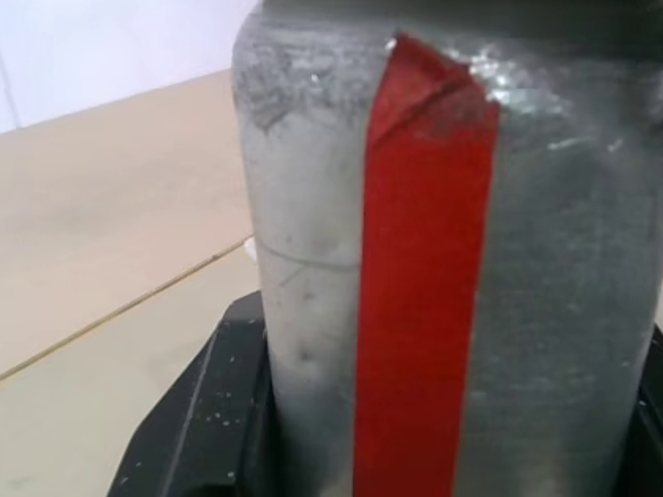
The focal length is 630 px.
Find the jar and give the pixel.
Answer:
[461, 315]

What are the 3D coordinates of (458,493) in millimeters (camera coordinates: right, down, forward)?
(12, 24, 60)

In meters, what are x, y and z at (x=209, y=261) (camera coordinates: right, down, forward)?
(-0.065, 0.007, 0.339)

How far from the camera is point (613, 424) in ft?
0.198

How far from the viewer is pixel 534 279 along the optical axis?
0.176 ft

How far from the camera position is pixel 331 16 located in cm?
5.8

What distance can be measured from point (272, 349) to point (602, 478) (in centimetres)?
3.7

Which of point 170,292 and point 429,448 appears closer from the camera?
point 429,448

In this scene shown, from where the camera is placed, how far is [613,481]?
64 millimetres

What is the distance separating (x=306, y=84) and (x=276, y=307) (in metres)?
0.021

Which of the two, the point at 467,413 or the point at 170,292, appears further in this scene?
the point at 170,292

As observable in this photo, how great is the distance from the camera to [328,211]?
0.188 feet

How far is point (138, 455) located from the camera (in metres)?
0.061

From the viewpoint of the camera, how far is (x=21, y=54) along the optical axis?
639 mm

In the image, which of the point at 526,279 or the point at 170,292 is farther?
the point at 170,292

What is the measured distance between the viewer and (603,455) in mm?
61

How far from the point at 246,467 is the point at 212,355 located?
16mm
